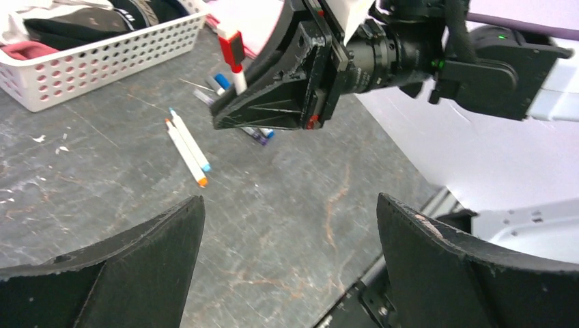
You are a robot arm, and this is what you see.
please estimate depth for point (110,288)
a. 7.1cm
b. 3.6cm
a.

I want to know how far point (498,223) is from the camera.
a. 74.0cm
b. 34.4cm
b.

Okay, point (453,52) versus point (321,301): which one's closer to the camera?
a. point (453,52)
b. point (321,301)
a.

